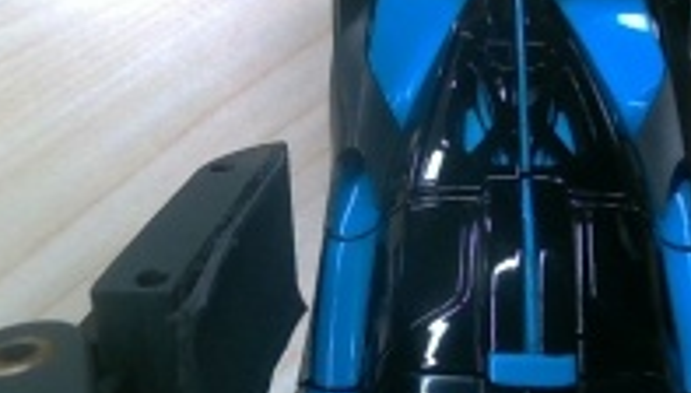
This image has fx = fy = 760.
**Relative to the camera, is the spot at (566, 352) nearer than the spot at (215, 114)? Yes or no?**
yes

**Estimate the distance from the camera to the spot at (212, 61). I need it in centimeters. Round it. Digits only.**
17

**If I'm looking through this camera, how far away is the spot at (678, 22)? I need it in centimeters. Round it. Digits only.**
13

**Distance from camera to the spot at (8, 78) minus distance to the spot at (366, 219): what is it? I need it in centimeters. Round it. Digits only.**
6

**Please report the distance between the lens and the spot at (15, 57). I need it in centimeters. Round it. Digits only.**
18

**The spot at (212, 61) from the spot at (15, 57), distance? I need it in centimeters. Round it. Digits only.**
4

